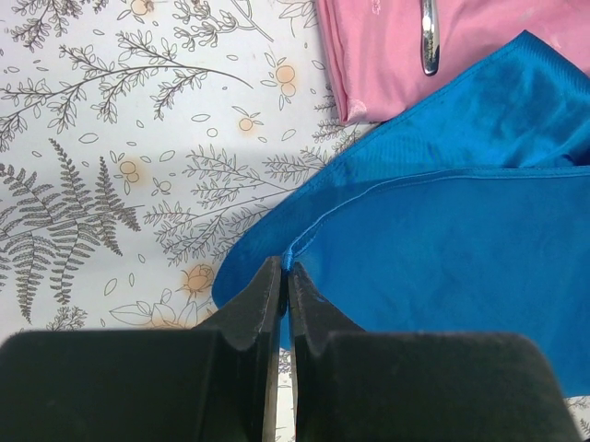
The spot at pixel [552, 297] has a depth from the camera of 0.302 metres.
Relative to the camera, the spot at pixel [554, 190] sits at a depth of 0.301 metres.
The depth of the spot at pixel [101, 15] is 0.204 metres.
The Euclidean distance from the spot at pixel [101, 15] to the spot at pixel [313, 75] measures 0.131 metres.
